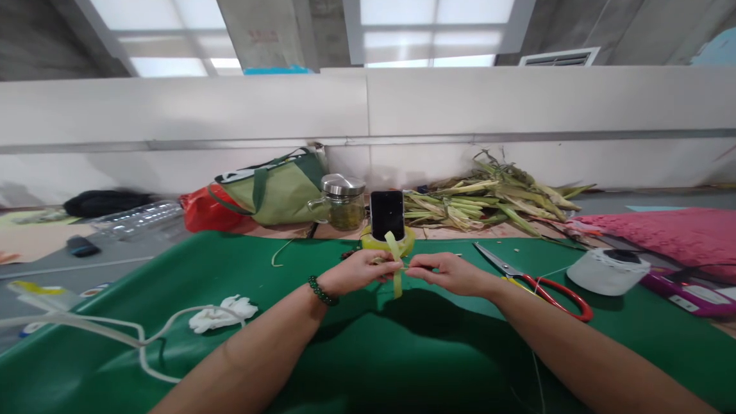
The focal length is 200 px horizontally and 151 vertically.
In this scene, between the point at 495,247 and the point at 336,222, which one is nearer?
the point at 495,247

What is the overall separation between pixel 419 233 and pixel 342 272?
32.3 centimetres

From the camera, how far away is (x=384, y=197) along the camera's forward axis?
445 mm

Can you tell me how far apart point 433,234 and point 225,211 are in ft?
2.059

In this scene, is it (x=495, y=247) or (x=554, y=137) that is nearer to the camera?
(x=495, y=247)

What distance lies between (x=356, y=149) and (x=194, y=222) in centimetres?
54.2

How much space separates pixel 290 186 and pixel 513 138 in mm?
711

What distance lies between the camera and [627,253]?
30.4 cm

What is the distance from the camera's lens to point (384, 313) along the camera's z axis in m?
0.299

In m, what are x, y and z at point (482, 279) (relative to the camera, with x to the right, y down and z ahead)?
(0.147, 0.125, 0.246)

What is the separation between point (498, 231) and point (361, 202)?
0.385 m

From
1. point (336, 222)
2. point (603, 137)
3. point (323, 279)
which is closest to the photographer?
point (323, 279)

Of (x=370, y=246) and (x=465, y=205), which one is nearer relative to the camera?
(x=370, y=246)

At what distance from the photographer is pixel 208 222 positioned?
1.888ft

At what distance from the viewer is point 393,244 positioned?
0.303 meters

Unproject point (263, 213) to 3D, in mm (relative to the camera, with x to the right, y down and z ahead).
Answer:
(-275, 23, 534)

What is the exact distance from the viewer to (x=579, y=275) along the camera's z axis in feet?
1.123

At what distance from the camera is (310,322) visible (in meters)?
0.237

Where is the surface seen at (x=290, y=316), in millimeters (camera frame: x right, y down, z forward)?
(-90, 169, 224)

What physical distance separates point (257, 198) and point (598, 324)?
693 mm

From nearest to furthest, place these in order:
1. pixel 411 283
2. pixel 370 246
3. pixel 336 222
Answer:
pixel 411 283 < pixel 370 246 < pixel 336 222

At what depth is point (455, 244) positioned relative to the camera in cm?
47.0

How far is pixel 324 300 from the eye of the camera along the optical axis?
24.2 cm
